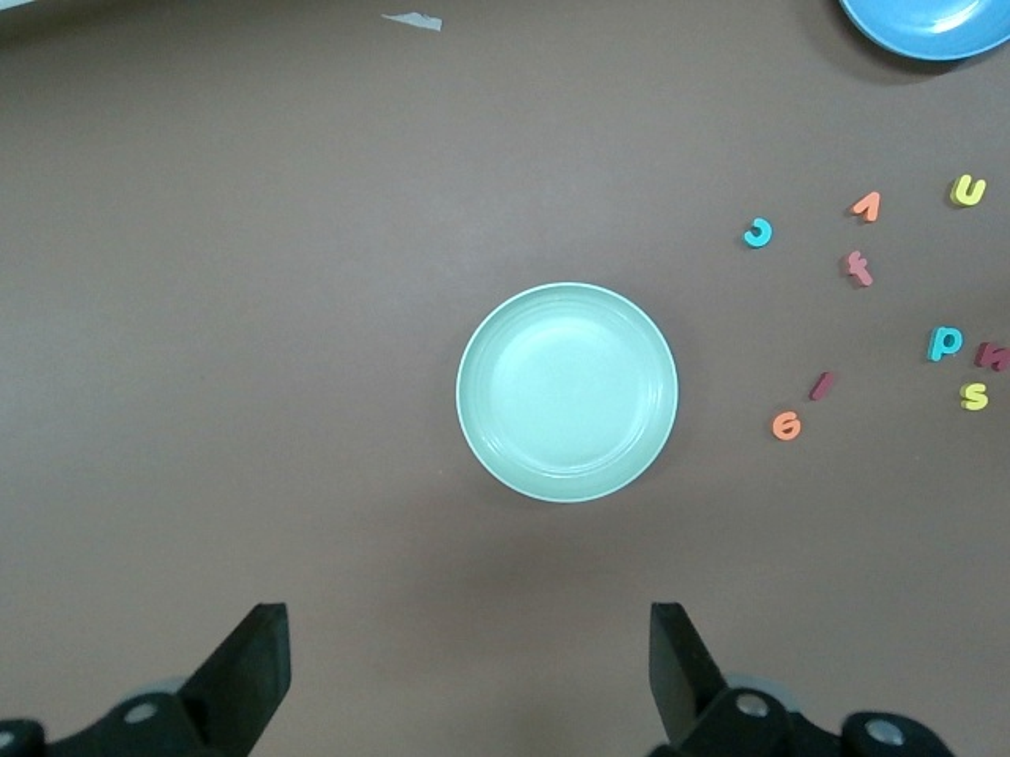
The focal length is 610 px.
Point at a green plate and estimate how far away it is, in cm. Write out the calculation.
Pixel: (565, 382)
Endpoints: (489, 469), (645, 313)
Span in the image = sqrt((645 - 489)**2 + (469 - 313)**2) = 221 px
Actual span ~ 19.7 cm
Distance = focal length * actual span / span in the image = 610 * 19.7 / 221 = 54.4 cm
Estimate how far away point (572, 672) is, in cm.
59.3
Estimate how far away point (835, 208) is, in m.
0.548
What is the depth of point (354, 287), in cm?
56.4
